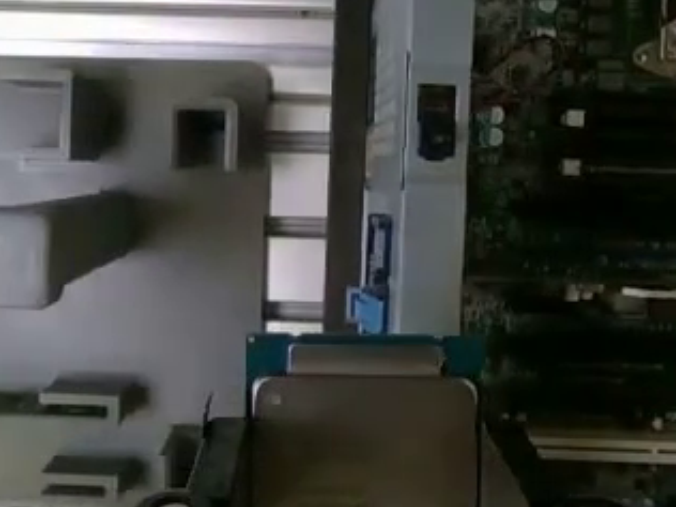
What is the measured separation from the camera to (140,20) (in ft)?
1.249

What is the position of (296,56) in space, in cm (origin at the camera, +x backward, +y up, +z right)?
(-38.4, 9.1, -1.9)

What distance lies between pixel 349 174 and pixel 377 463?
0.226 m

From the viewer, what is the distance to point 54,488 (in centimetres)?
38.1

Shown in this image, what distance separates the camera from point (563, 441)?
37.1 centimetres

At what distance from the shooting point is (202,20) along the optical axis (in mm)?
381

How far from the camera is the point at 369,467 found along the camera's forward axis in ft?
0.530

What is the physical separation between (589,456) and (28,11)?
32.0cm

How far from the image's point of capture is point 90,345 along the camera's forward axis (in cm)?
39.1

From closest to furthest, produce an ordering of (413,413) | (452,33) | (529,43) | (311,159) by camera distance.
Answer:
1. (413,413)
2. (452,33)
3. (529,43)
4. (311,159)

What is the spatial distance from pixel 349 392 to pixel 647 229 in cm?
25.4

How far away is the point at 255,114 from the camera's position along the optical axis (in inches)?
15.07

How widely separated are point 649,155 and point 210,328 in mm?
209

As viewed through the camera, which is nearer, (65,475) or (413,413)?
(413,413)

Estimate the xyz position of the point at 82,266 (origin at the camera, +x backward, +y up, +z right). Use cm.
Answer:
(-29.4, -0.4, -9.0)

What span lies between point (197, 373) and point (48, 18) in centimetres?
17.9

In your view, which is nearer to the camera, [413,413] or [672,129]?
[413,413]

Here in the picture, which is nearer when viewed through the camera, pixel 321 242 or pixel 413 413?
pixel 413 413

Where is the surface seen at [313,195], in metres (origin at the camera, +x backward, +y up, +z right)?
(-0.392, 0.027, -0.012)

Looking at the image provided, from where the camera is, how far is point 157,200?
38.4 cm

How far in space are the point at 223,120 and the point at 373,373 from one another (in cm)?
21.8

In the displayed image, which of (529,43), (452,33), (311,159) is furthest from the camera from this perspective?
(311,159)

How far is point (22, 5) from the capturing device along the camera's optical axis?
0.379 metres
